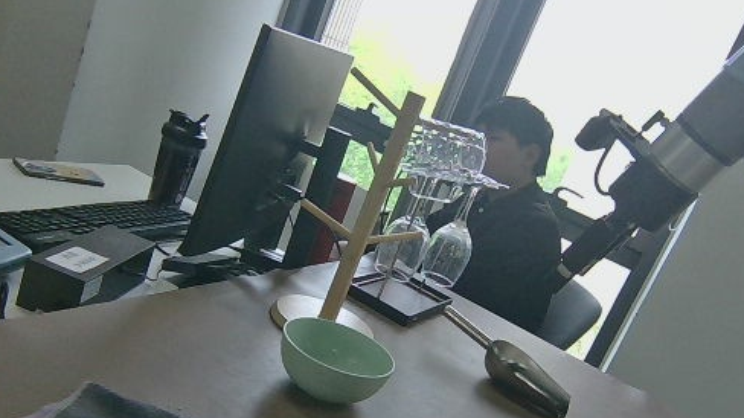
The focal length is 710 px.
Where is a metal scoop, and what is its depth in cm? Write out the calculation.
Position in the image: (517, 376)
Opposite edges: (444, 309), (564, 416)
Size in pixels = √((564 - 444)² + (416 - 309)²) = 161 px
Actual size ≈ 24.2 cm
Distance = focal length × actual size / size in pixels = 710 × 24.2 / 161 = 106.7 cm
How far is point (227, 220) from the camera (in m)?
1.020
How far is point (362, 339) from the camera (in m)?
0.858
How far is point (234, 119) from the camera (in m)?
0.892
